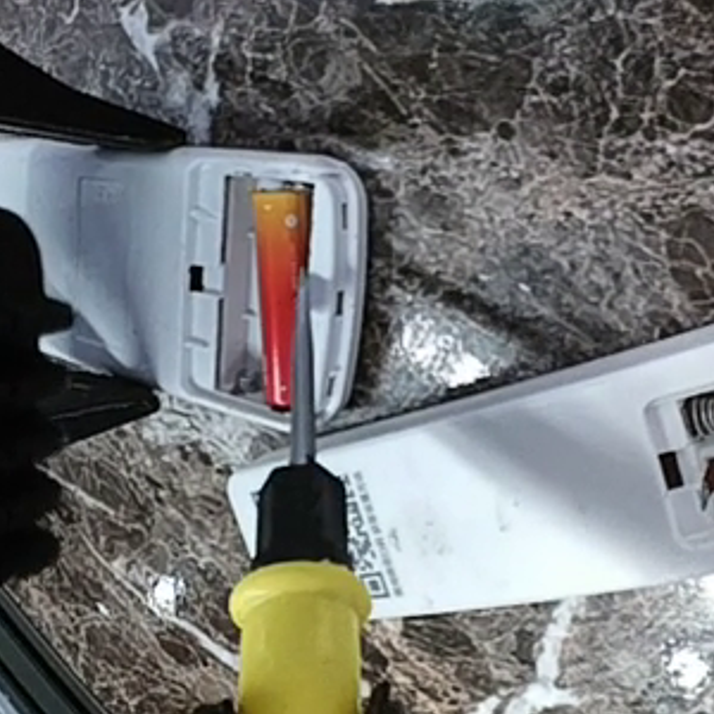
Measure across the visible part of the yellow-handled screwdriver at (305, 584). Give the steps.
True size ~ 1.6 cm
Edges: (239, 584), (360, 584)
Size in the image = 360 - 239 = 121 px
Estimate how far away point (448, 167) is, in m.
0.15
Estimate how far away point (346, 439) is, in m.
0.15
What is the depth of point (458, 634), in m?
0.16
